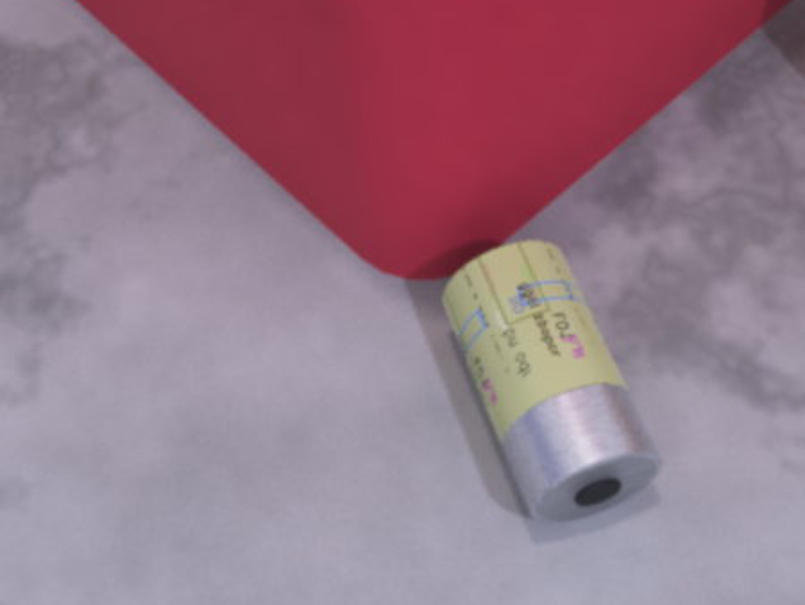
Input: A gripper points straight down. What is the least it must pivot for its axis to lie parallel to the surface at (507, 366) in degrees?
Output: 50
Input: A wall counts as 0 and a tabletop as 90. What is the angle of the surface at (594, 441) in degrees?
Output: 88
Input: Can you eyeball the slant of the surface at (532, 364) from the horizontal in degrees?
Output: 19
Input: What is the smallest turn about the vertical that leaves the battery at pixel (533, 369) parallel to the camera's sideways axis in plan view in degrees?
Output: 71
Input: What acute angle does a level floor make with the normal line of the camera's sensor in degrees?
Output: 60
